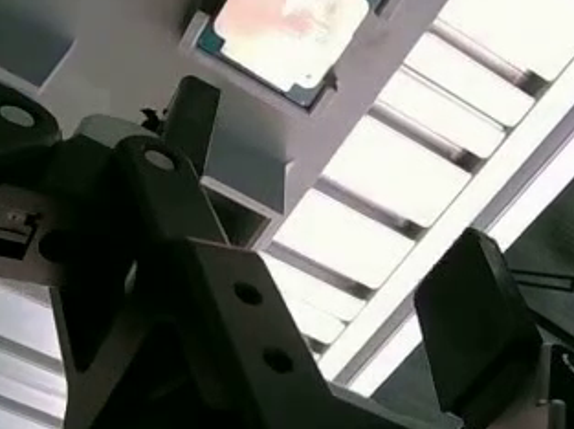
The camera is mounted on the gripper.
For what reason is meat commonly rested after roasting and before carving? Resting allows the meat to retain more of its juices when it is carved.
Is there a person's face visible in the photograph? No, there is not.
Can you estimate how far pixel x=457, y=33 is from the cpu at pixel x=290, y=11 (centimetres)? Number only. 6.8
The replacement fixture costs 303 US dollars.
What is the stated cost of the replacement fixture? The replacement fixture costs 303 US dollars.
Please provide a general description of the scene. Dark mechanical gripper parts occupy the lower portion of the view, in front of a grey fixture. Near the top, a shiny, brightly lit square piece with a green edge sits in a recess of the fixture. To the right is a diagonal row of very bright white slots separated by grey dividers.
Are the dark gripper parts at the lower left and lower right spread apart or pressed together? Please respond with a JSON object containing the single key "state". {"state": "spread apart"}
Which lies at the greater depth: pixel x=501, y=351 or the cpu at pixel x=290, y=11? cpu at pixel x=290, y=11
